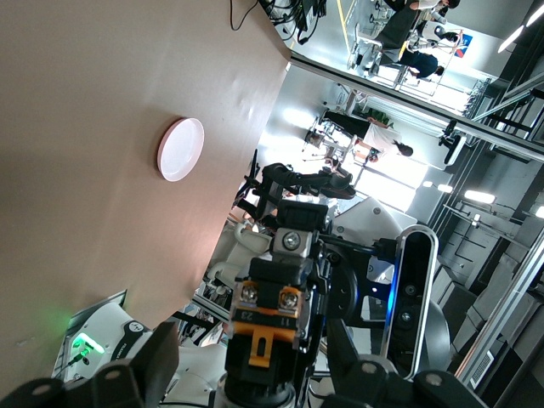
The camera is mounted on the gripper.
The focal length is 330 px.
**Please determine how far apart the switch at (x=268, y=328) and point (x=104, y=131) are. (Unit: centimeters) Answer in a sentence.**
The distance of the switch at (x=268, y=328) from point (x=104, y=131) is about 64.6 cm.

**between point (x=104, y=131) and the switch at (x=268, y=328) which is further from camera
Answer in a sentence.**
As for point (x=104, y=131) and the switch at (x=268, y=328), the farther away is point (x=104, y=131).

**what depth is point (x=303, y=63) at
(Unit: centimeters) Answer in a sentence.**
The camera is separated from point (x=303, y=63) by 126.9 cm.

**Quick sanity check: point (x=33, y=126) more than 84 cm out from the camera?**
No

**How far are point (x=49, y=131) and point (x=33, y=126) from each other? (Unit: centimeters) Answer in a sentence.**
The direct distance between point (x=49, y=131) and point (x=33, y=126) works out to 3.0 cm.

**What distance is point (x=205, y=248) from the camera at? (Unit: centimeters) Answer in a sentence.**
Point (x=205, y=248) sits 146.5 cm from the camera.

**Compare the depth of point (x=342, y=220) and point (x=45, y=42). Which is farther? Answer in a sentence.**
Of point (x=342, y=220) and point (x=45, y=42), the one farther from the camera is point (x=45, y=42).

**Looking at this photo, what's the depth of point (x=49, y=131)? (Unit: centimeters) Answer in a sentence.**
The distance from the camera to point (x=49, y=131) comes out to 54.6 cm.

